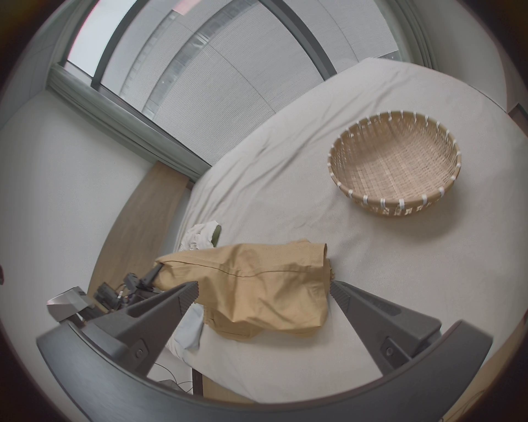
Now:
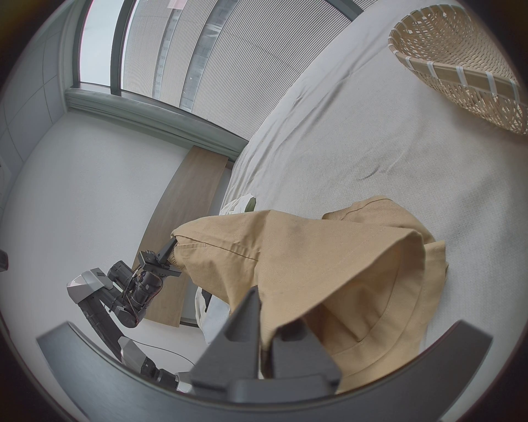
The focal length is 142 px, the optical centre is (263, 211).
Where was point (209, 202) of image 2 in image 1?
[168, 220]
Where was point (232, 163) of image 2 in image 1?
[192, 184]
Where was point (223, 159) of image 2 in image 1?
[184, 179]
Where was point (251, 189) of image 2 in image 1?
[215, 217]
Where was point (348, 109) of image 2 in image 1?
[296, 178]
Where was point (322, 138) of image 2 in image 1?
[277, 194]
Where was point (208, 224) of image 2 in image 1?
[202, 250]
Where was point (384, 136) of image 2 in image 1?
[312, 204]
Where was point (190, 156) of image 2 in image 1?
[153, 171]
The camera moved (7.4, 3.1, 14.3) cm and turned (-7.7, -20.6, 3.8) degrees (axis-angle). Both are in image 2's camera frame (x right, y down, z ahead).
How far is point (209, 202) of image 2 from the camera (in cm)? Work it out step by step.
In image 1: (168, 220)
Lens distortion: too large to triangulate
Depth by eye ~ 112.3 cm
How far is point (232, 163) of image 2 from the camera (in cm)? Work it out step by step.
In image 1: (192, 184)
Lens distortion: too large to triangulate
Depth by eye ~ 144.0 cm
